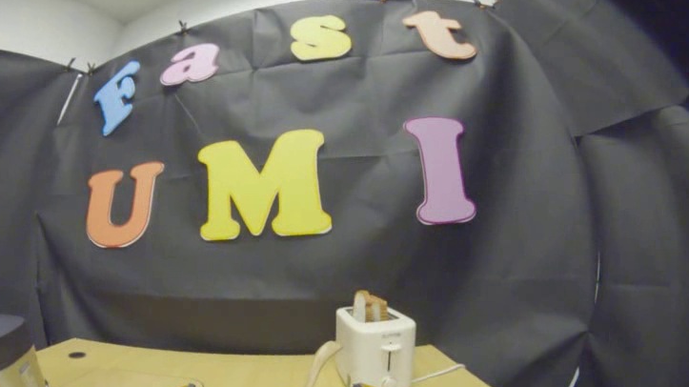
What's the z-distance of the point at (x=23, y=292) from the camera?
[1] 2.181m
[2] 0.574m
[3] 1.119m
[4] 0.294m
[2] 0.574m
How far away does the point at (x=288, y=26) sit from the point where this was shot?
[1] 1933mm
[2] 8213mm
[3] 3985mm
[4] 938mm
[4] 938mm
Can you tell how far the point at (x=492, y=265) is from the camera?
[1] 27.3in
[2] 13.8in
[1] 27.3in
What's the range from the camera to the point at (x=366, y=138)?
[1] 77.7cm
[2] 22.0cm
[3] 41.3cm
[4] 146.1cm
[1] 77.7cm
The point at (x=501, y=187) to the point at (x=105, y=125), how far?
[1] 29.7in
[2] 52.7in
[2] 52.7in
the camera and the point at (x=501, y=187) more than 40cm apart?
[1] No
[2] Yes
[2] Yes
